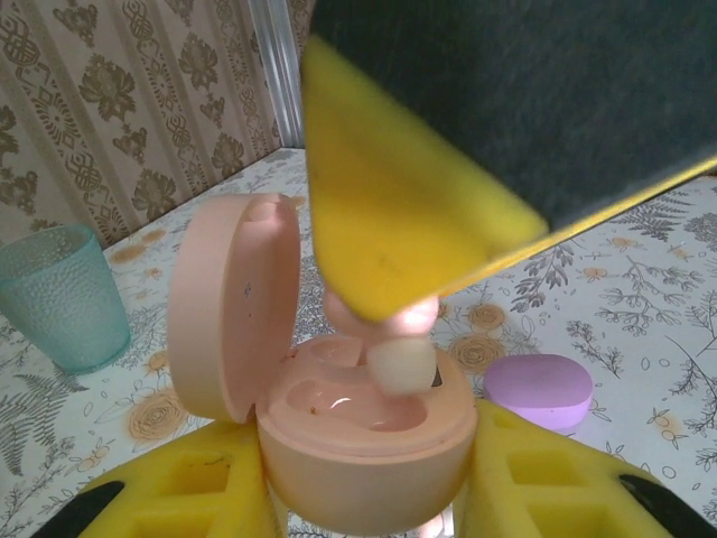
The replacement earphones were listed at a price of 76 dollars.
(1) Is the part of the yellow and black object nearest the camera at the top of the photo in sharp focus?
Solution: No, the yellow and black object at the top appears blurred.
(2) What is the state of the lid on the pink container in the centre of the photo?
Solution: The lid of the pink container is open.
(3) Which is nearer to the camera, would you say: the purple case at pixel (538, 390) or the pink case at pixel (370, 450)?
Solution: The pink case is the nearer one.
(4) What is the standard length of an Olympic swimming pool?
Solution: An Olympic swimming pool is 50 metres long.
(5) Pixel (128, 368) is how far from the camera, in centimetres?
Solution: About 33.8 cm.
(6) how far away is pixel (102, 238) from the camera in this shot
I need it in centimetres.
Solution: Depth: 52.8 cm.
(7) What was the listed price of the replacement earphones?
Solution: 76 dollars
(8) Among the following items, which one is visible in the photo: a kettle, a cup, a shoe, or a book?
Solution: Cup
